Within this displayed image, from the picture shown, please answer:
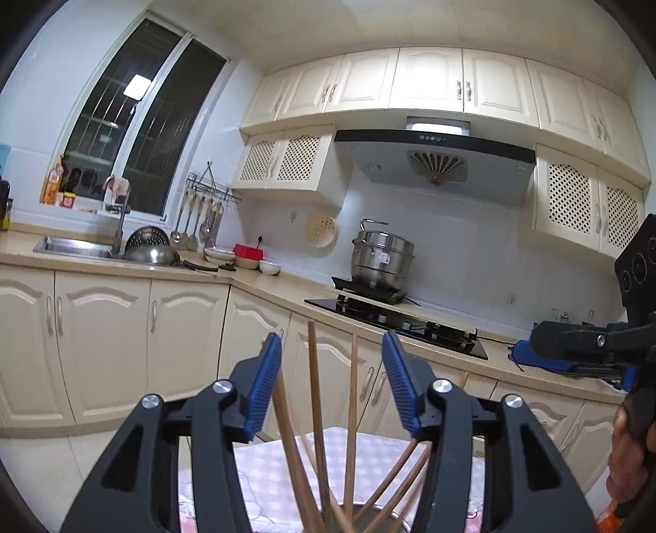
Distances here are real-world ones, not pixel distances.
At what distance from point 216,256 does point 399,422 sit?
1.39 metres

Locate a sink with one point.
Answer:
(74, 245)

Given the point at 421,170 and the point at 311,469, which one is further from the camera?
the point at 421,170

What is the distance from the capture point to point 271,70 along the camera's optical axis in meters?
1.45

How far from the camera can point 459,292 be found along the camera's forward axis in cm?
121.4

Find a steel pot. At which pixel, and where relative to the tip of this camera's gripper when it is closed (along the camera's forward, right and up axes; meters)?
(383, 256), offset (0.923, 0.226, 0.113)

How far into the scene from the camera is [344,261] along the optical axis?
5.051 feet

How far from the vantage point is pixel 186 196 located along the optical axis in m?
1.37

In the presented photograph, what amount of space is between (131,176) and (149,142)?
23.5 cm

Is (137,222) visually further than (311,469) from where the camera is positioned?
Yes

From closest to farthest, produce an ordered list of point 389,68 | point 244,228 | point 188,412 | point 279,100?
point 188,412 → point 389,68 → point 279,100 → point 244,228

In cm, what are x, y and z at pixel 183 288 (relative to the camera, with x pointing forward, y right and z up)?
(96.2, -63.4, -6.2)

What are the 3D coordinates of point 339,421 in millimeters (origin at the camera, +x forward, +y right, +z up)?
(862, 35, -570)

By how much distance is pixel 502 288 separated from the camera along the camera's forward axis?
1.10 m

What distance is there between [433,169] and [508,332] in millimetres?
915

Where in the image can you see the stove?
(394, 324)

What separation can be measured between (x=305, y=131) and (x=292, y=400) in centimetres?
146.8

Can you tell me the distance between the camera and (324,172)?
51.44 inches

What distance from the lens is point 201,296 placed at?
104.9 cm

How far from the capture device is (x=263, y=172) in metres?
1.51
